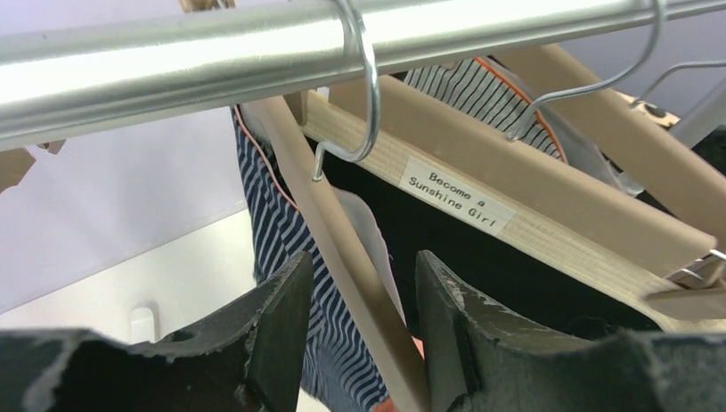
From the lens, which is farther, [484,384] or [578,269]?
[578,269]

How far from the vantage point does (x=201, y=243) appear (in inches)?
24.88

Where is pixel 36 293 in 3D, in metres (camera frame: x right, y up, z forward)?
(-0.466, -0.125, 0.549)

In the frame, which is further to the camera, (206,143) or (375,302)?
(206,143)

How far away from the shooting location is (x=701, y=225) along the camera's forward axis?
0.636ft

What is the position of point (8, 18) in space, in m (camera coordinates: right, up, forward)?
(-0.280, 0.148, 0.308)

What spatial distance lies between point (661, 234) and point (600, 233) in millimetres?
23

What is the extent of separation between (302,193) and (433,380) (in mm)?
81

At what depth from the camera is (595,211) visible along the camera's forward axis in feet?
0.565

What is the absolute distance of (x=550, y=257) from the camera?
8.19 inches

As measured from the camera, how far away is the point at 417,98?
0.600 ft

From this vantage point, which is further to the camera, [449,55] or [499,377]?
[449,55]

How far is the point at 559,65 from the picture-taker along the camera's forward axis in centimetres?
20.8

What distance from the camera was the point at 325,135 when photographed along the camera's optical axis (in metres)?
0.228

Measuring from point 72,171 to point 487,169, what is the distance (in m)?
0.470

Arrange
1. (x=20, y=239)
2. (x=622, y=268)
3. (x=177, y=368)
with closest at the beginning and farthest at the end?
1. (x=177, y=368)
2. (x=622, y=268)
3. (x=20, y=239)

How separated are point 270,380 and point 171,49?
0.074 m

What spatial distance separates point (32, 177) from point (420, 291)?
1.586 ft

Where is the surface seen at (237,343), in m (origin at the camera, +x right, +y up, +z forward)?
(-0.022, -0.024, 0.068)

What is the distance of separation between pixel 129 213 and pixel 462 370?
0.580 meters

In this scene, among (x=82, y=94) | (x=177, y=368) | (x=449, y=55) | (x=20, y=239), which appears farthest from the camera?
(x=20, y=239)

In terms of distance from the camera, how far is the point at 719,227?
0.188 m

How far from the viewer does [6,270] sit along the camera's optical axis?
1.618 feet
